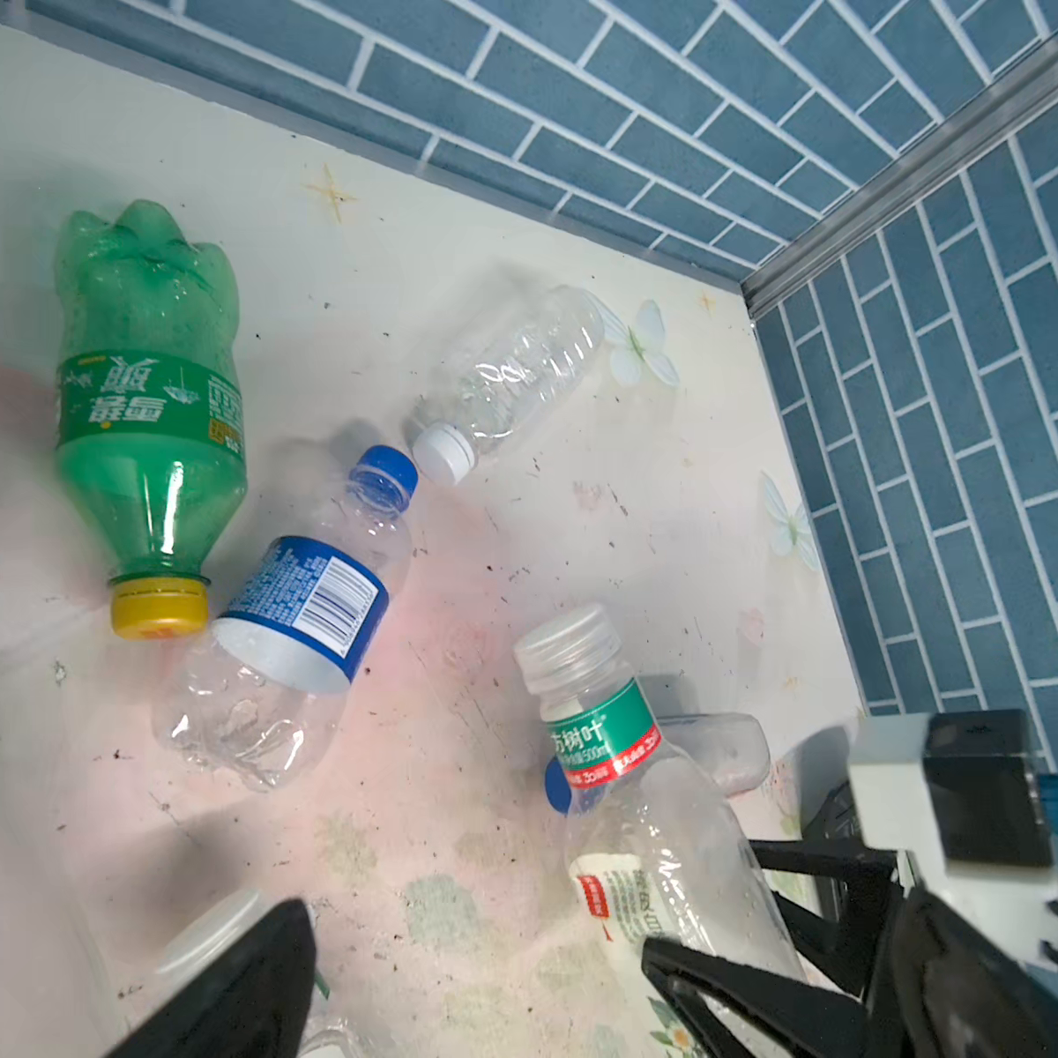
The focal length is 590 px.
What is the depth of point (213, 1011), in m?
0.070
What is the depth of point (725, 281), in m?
0.687
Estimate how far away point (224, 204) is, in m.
0.320
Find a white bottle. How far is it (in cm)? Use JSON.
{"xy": [250, 711], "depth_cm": 24.1}
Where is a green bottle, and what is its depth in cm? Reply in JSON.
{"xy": [151, 398], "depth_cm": 22.0}
